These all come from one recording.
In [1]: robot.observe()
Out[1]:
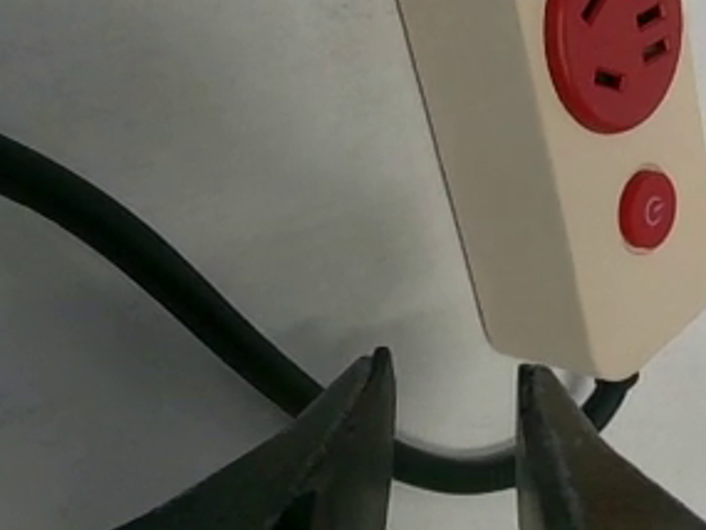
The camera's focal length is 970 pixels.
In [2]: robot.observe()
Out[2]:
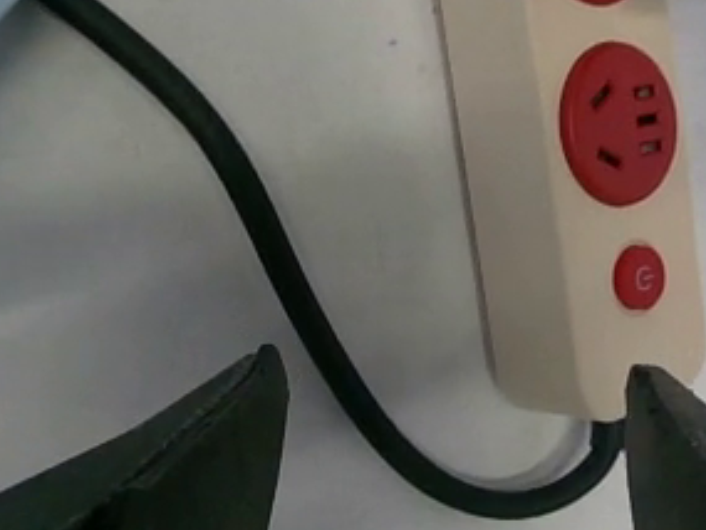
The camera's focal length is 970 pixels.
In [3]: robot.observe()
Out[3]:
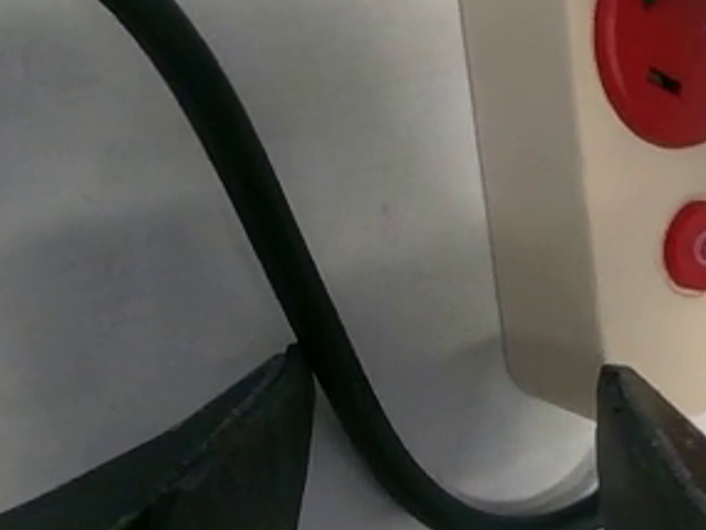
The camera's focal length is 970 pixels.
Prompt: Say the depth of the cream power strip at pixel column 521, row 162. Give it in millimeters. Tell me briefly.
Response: 159mm from the camera.

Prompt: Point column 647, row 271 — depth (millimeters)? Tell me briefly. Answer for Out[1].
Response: I'd say 182mm.

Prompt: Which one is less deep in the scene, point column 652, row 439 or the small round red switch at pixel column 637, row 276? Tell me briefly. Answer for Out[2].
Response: Point column 652, row 439 sits closer.

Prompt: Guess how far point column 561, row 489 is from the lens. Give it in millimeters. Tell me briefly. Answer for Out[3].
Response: It's about 189mm away.

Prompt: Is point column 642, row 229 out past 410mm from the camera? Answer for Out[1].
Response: No

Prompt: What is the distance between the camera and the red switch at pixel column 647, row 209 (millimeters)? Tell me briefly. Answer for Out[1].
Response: 176mm, roughly.

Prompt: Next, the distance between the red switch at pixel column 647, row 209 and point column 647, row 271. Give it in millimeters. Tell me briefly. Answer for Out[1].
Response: The distance is about 13mm.

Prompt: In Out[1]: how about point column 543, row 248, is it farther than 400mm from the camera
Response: No

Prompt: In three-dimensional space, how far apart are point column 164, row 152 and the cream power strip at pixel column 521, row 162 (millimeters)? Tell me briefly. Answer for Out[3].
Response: Somewhere around 57mm.

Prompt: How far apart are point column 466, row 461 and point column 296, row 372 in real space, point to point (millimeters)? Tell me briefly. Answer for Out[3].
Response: Around 48mm.

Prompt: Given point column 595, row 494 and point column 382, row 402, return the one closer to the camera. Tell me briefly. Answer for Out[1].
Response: Point column 595, row 494 is nearer the lens.

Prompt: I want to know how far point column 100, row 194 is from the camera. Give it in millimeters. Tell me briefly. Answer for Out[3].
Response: About 139mm.

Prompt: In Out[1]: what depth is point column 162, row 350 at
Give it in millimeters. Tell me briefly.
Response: Its depth is about 159mm.

